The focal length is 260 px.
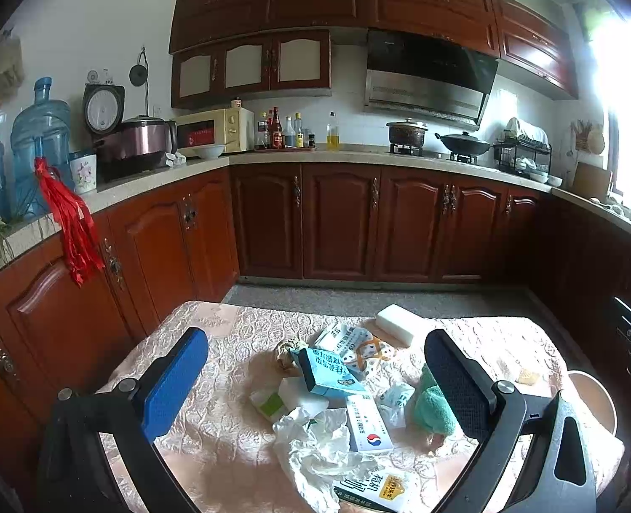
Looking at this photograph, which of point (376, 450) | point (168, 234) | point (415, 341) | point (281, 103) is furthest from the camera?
point (281, 103)

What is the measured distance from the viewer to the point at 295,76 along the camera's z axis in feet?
4.333

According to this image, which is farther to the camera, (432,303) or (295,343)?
(432,303)

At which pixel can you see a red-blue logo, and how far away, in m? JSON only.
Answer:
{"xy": [374, 439], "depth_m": 0.244}

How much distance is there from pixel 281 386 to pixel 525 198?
1713 mm

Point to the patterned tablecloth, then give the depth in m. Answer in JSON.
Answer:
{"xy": [218, 444], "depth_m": 0.254}

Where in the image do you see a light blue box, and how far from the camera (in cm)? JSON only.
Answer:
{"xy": [330, 371], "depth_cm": 31.7}

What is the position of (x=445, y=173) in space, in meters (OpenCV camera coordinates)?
(0.692, -0.444, 1.221)

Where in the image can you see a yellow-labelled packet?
[372, 490]

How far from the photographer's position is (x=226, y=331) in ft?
1.500

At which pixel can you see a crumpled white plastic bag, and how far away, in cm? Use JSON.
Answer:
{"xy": [315, 449], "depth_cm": 19.1}

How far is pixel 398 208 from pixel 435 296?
626 mm

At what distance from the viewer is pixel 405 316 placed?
1.542 feet

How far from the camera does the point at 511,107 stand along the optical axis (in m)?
1.403

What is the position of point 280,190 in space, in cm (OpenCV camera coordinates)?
(-18.4, -34.8, 134.5)

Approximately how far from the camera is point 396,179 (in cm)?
126.7

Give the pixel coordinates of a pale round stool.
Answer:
[593,396]

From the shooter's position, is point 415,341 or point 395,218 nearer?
point 415,341

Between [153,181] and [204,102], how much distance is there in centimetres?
114.8

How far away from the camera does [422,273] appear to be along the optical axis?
4.906 ft

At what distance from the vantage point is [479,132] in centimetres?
155.3

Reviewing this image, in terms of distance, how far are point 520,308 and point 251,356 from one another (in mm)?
1740

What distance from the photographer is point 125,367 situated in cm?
34.3
